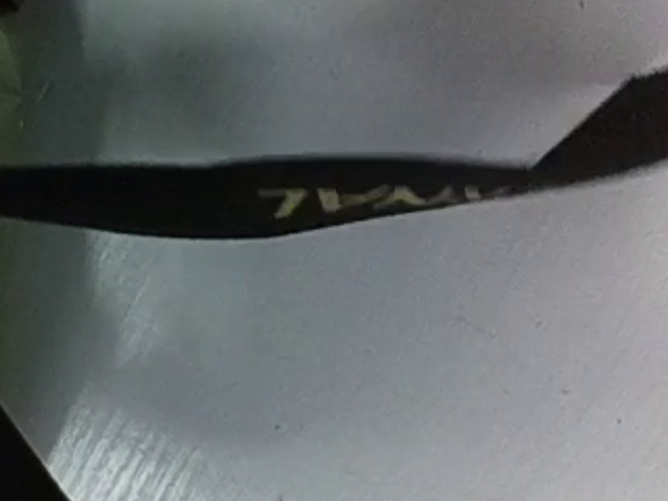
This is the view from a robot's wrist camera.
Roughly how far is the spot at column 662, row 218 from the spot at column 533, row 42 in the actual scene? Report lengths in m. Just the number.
0.042
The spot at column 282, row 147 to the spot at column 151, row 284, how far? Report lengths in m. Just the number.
0.035
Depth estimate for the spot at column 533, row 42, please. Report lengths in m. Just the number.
0.125
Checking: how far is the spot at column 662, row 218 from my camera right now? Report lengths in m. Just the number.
0.130
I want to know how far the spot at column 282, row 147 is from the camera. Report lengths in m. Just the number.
0.126
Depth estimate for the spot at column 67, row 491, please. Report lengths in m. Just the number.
0.135
